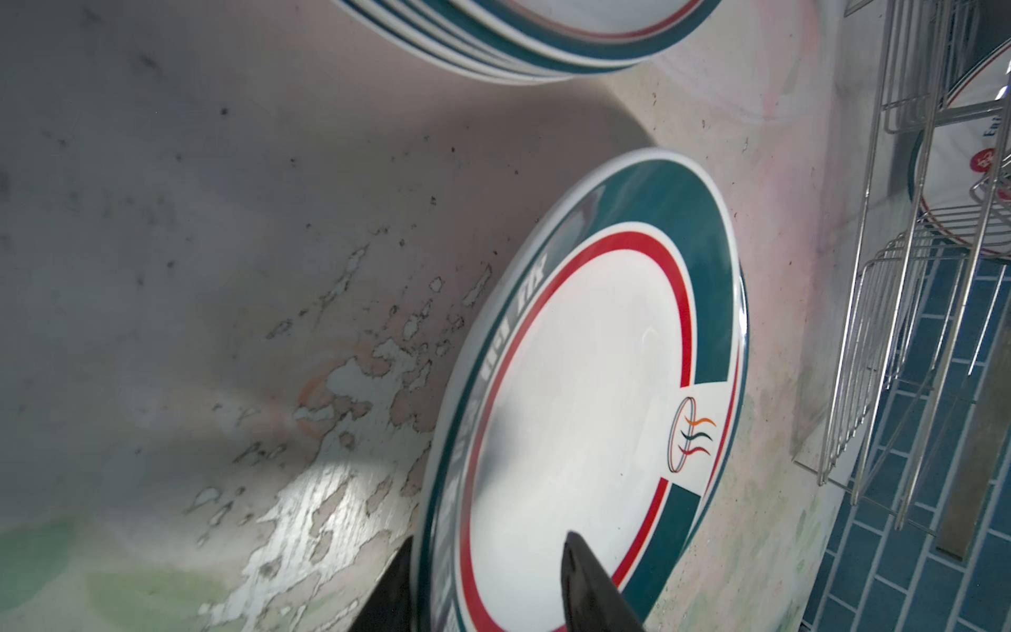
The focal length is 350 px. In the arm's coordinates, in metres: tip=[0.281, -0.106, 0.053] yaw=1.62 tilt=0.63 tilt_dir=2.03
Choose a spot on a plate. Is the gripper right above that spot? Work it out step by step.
Plate: at (584, 437)
Going straight down, the gripper lands at: (421, 471)
Error right in the picture ≈ 0.069 m
Error up in the picture ≈ -0.001 m
Picture right, in the arm's axes = (cos(yaw), sin(yaw)) = (cos(1.62), sin(1.62)) = (-0.049, 0.999)
Picture up, in the arm's axes = (-sin(yaw), cos(yaw)) = (-0.999, -0.049)
Move = error right × picture right + error up × picture up = 0.069 × (-0.049, 0.999) + (-0.001) × (-0.999, -0.049) = (-0.002, 0.069) m
New position = tip + move = (0.281, -0.106) + (-0.002, 0.069) = (0.279, -0.037) m
Length of the move = √((-0.002)² + 0.069²) = 0.069 m
Lined up (within 0.02 m)? 0.069 ≥ 0.02, so no
